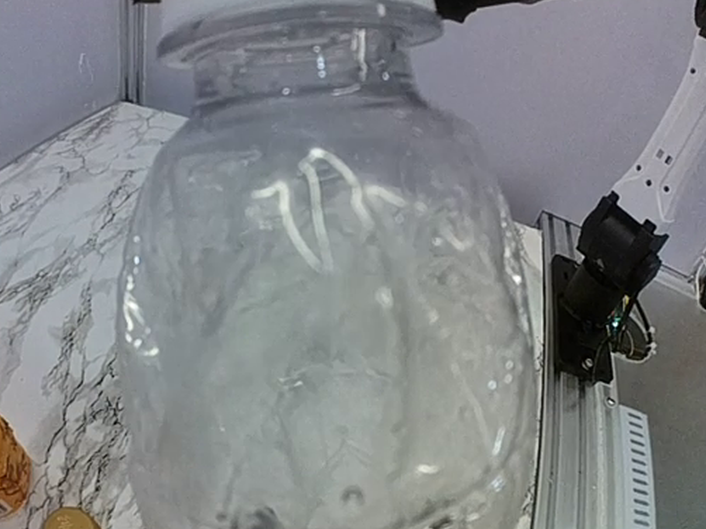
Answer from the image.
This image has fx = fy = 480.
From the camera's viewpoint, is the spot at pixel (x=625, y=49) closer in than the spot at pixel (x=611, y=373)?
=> nope
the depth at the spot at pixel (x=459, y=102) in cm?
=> 62.6 cm
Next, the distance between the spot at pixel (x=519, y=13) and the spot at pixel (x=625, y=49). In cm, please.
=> 14.7 cm
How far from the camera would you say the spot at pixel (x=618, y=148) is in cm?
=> 58.6 cm
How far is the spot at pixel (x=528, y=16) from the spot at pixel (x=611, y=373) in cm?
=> 44.4 cm
